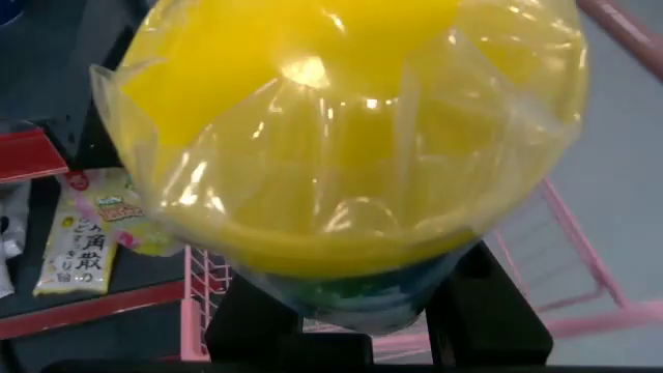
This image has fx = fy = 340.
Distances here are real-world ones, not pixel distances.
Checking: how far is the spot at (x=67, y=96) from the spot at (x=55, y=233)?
The actual distance between the spot at (x=67, y=96) and the spot at (x=55, y=233) is close to 499 millimetres.
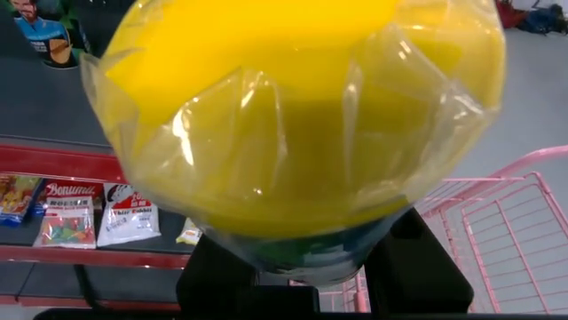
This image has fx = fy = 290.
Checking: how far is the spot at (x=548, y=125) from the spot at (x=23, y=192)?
The actual distance between the spot at (x=548, y=125) and the spot at (x=23, y=192) is close to 2857 millimetres.
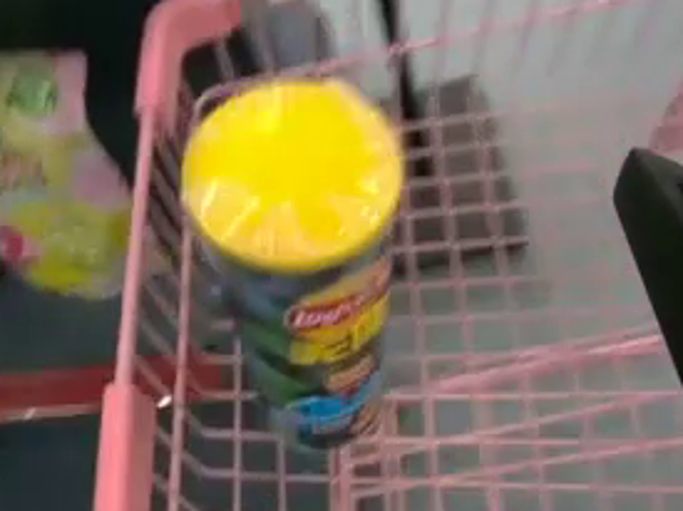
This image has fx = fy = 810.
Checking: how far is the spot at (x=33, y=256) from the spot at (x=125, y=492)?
The actual distance between the spot at (x=33, y=256) and the spot at (x=125, y=492) is close to 315 millimetres.
